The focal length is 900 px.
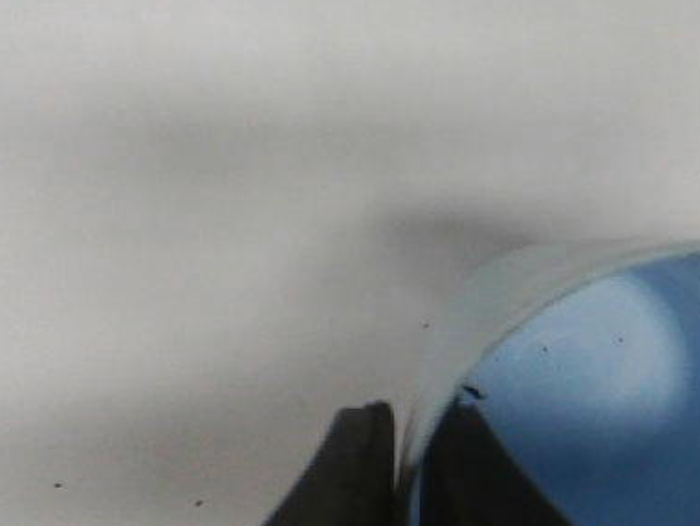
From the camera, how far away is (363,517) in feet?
0.299

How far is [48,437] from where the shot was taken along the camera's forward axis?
0.653 ft

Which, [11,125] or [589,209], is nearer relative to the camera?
[11,125]

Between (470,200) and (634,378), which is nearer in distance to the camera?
(634,378)

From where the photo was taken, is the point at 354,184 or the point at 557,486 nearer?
the point at 557,486

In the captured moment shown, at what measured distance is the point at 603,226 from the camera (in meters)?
0.220

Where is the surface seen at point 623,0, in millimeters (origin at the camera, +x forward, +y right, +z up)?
(215, 66, 63)

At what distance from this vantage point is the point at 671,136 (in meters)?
0.220

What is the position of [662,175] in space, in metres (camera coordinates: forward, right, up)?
(0.221, 0.078, 0.022)

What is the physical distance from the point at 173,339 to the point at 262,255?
0.027 m

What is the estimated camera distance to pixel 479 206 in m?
0.213

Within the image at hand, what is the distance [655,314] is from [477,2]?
8.3 cm

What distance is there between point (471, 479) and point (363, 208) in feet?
0.379

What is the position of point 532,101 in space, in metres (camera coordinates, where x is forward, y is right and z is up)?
(0.213, 0.044, 0.039)

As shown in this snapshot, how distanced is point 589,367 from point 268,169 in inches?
3.26

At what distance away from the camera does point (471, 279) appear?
8.32 inches

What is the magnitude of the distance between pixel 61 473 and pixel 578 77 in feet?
0.488

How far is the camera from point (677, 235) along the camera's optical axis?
0.732 feet

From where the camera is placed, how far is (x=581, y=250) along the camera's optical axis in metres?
0.199

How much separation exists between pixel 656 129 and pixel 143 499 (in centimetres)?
15.0

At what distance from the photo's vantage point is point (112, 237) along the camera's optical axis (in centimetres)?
19.8
